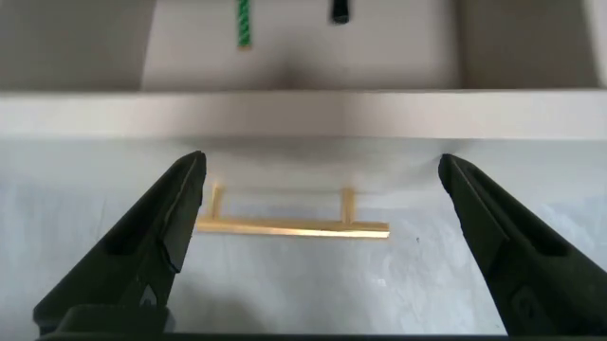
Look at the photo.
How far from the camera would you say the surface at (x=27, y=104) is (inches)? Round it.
5 inches.

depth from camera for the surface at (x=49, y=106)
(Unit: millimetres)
121 millimetres.

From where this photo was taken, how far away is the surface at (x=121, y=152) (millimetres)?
136 millimetres.

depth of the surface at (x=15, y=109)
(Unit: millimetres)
123 millimetres.

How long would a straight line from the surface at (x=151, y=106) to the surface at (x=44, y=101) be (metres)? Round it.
0.05 metres.

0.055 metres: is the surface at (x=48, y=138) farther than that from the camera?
Yes.

